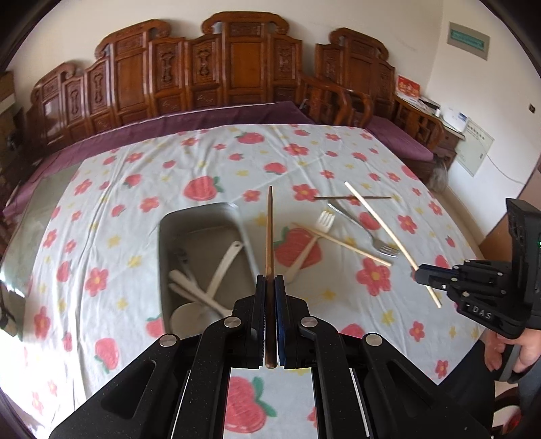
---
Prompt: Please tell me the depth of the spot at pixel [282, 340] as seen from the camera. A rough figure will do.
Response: The camera is 73 millimeters from the spot at pixel [282, 340].

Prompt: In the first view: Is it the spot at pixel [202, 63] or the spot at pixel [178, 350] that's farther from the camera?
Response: The spot at pixel [202, 63] is the more distant one.

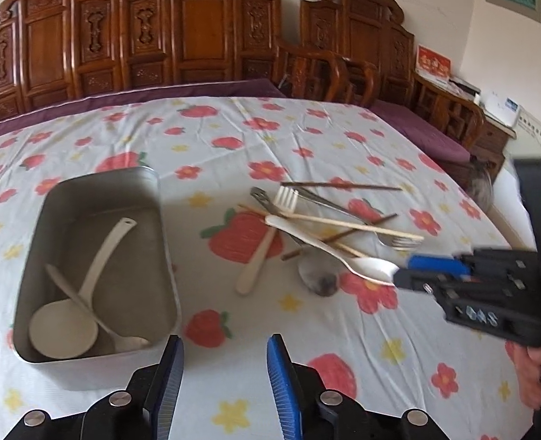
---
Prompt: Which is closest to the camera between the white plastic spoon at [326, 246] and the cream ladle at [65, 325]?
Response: Pretty sure it's the cream ladle.

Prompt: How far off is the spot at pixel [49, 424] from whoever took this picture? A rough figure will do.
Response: 48 millimeters or so.

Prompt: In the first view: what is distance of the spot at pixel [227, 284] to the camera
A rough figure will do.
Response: About 284 millimeters from the camera.

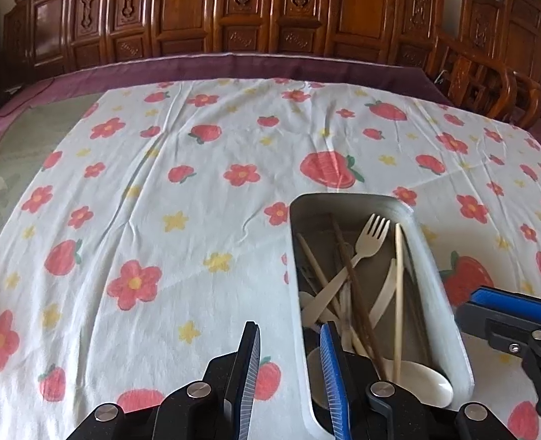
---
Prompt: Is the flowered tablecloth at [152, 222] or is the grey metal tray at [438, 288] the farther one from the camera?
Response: The more distant is the flowered tablecloth.

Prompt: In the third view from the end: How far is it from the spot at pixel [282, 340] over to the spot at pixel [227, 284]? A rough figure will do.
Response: I'd say 223 millimeters.

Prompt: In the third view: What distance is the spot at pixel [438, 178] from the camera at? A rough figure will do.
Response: The depth is 405 millimeters.

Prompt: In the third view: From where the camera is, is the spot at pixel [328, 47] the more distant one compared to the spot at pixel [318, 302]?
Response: Yes.

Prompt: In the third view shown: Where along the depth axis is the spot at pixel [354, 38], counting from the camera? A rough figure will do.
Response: 1065 millimeters from the camera.

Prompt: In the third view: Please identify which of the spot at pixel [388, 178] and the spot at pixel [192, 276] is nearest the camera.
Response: The spot at pixel [192, 276] is nearer the lens.

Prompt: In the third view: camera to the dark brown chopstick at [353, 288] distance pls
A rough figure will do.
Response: Close to 254 millimeters.

